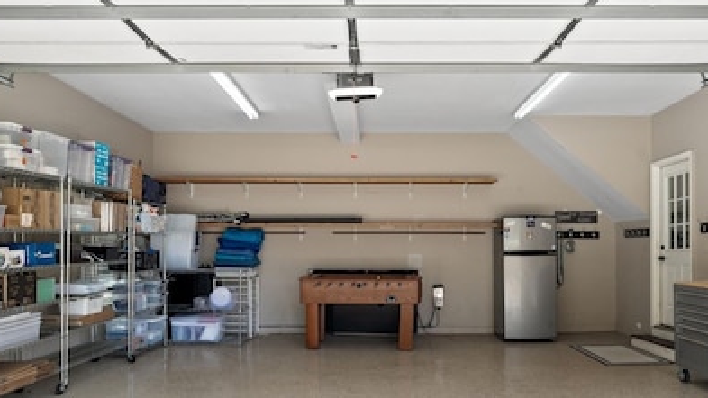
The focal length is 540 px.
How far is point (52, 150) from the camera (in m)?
4.223
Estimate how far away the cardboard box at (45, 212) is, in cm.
403.5
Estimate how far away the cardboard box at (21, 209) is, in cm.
379.9
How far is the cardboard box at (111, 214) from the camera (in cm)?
499.4
